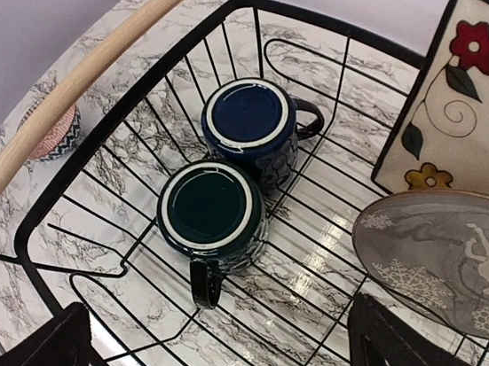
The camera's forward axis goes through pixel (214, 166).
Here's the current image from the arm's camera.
Please provide the x, y, z coordinates, in meters, of the mug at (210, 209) in a frame centered at the closed fingertips of the gripper and aligned with the camera (x right, y down, z forward).
(-0.004, -0.020, 0.132)
The wooden handle's position minus the fingertip position, in camera axes x right, y down, z forward, units of meters: what is it?
(-0.103, -0.103, 0.096)
